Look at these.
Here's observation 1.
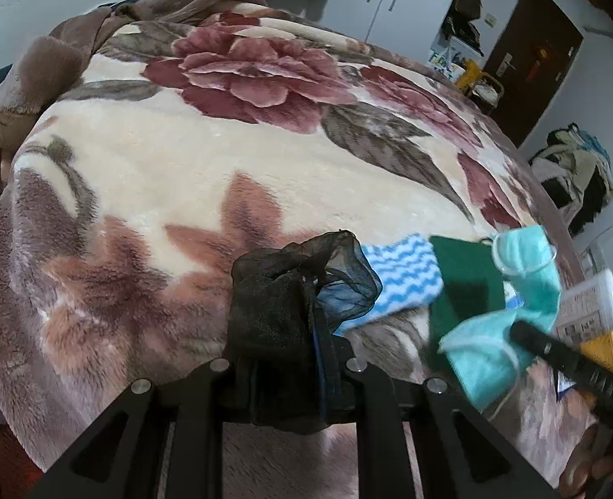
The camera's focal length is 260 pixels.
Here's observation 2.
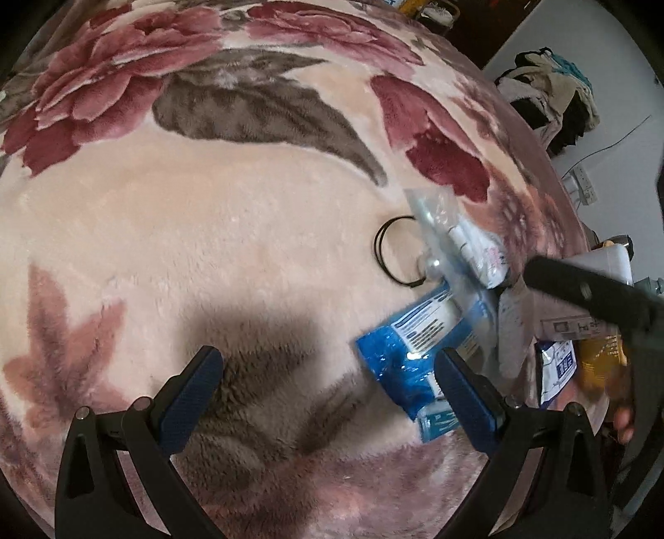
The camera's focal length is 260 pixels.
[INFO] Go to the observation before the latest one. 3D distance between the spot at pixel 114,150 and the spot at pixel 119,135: 34 millimetres
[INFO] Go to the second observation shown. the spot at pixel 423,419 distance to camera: 157 millimetres
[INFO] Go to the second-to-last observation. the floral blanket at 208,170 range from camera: 248 millimetres
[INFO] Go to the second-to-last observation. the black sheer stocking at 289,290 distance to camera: 107 millimetres
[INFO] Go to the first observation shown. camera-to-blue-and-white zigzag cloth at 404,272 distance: 219 millimetres
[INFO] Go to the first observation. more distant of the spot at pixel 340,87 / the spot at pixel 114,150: The spot at pixel 340,87
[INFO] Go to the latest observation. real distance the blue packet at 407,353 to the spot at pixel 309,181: 143 millimetres
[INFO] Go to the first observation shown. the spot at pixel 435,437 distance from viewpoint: 48 millimetres
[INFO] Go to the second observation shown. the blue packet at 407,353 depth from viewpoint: 151 millimetres
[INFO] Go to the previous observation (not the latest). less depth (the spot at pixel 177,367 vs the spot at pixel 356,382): The spot at pixel 356,382
